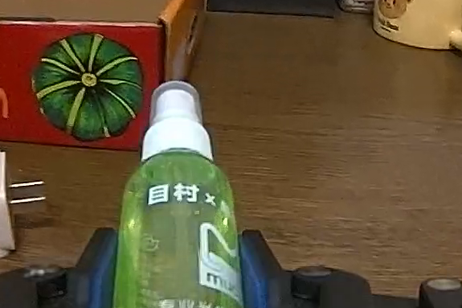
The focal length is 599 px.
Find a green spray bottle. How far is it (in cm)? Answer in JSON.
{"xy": [180, 246], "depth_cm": 12.3}
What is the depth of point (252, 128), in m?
0.346
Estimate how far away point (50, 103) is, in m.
0.312
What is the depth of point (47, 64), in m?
0.302
